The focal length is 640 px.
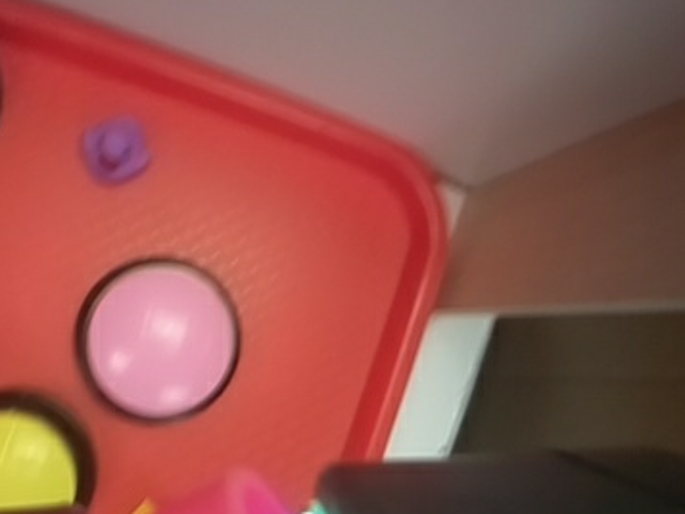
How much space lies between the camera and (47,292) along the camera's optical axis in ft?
1.016

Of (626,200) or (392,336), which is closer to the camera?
(626,200)

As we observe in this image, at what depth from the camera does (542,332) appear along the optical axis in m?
0.390

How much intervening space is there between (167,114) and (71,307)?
0.117 meters

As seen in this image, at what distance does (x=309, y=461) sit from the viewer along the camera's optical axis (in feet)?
1.129

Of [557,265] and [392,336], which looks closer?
[557,265]

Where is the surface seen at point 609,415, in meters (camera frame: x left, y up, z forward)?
(-0.135, -0.080, 0.339)

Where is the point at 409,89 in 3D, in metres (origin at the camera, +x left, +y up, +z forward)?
(-0.032, 0.079, 0.320)

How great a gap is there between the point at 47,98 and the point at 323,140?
15.0 centimetres

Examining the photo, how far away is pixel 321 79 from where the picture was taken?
332 mm

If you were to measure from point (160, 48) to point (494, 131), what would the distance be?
17.5 cm

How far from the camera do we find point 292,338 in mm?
348

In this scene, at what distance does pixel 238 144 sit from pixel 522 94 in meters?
0.143

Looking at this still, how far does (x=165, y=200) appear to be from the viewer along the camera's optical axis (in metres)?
0.335

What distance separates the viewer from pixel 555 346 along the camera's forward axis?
15.16 inches

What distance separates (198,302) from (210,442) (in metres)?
0.083

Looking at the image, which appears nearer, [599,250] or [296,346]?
[599,250]

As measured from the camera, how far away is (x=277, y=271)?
35.0cm

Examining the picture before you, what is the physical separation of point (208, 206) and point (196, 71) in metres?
0.071

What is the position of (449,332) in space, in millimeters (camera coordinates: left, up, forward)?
(-62, -44, 381)

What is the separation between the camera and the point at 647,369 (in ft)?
1.095
